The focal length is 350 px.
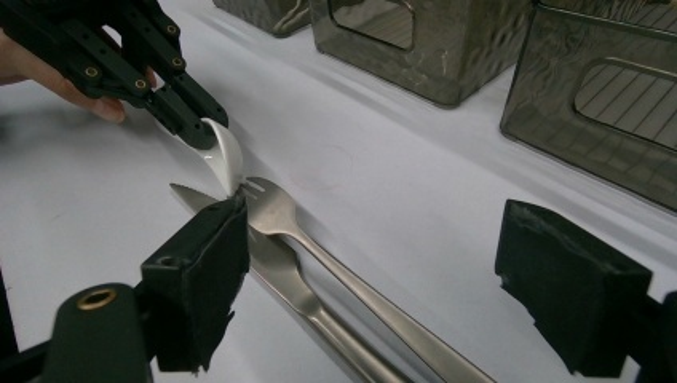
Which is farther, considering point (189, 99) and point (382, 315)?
point (189, 99)

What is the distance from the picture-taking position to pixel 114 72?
18.3cm

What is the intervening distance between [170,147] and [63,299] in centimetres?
11.3

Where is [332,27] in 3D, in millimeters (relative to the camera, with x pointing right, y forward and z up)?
(-4, 278, 131)

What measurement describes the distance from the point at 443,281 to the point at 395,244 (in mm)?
28

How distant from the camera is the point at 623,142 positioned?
164mm

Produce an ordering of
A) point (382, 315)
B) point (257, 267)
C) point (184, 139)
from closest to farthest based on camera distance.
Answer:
point (382, 315) → point (257, 267) → point (184, 139)

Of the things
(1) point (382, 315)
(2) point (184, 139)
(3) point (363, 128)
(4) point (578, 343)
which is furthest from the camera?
(3) point (363, 128)

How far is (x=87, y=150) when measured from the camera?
0.25 m

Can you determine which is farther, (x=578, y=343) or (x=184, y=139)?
(x=184, y=139)

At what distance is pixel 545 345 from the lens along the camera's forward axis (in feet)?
0.44

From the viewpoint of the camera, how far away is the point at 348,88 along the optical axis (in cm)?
26.7

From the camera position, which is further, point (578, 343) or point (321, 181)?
point (321, 181)

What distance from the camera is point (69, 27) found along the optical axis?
0.590 feet

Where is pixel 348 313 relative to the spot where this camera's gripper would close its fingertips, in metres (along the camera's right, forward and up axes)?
(-0.004, 0.038, -0.046)

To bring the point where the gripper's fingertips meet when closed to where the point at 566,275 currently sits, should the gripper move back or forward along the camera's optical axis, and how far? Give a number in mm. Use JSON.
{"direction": "back", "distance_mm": 41}

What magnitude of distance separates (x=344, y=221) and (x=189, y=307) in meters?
0.12

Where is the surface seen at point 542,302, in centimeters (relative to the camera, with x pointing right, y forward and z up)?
(4.7, 7.9, -2.6)

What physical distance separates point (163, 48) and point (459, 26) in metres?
0.17

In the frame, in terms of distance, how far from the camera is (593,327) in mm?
65

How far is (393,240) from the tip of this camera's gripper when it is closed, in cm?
6.6

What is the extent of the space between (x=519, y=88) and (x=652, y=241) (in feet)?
0.32

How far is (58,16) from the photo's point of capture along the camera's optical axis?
0.18 meters

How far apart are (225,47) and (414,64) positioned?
0.20m

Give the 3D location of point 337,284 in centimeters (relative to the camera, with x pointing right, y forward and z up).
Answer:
(0.0, 16.1, -4.3)

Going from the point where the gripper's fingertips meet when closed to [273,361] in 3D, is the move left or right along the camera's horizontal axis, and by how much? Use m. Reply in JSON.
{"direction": "left", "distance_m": 0.035}

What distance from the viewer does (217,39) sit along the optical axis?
0.36 metres
